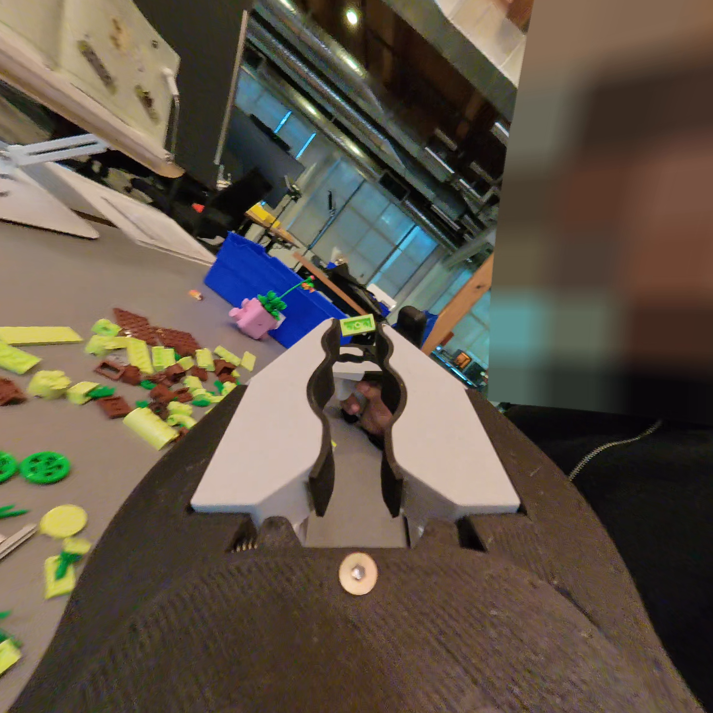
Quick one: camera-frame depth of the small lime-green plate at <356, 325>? I'd estimate 5.8 inches.
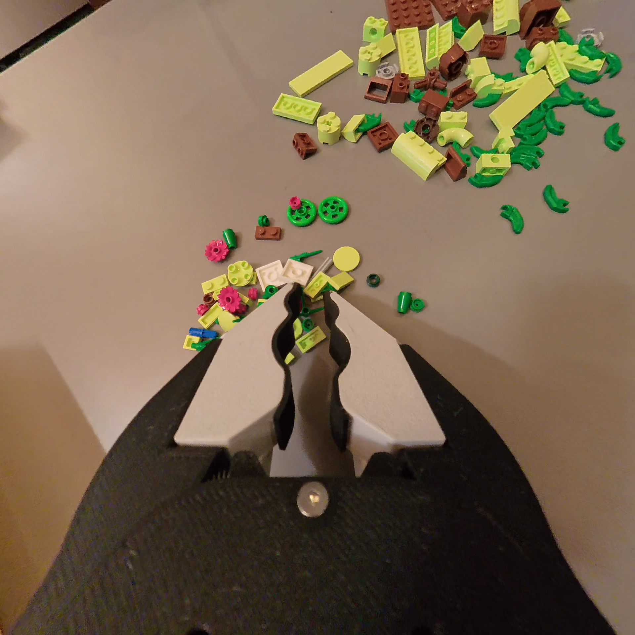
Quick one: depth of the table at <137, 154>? I'd estimate 7.8 inches.
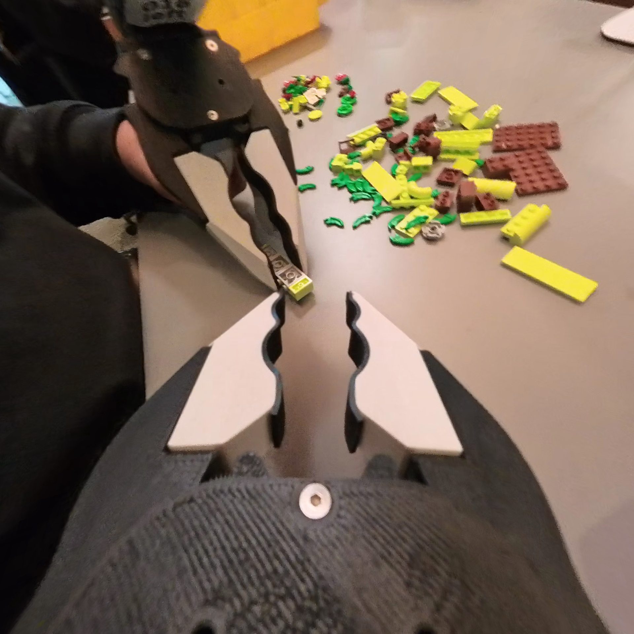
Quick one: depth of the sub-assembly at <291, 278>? I'd estimate 7.7 inches.
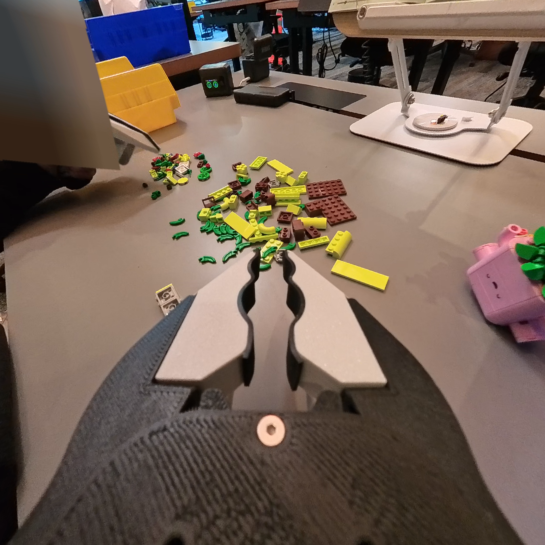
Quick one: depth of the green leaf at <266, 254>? I'd estimate 9.2 inches.
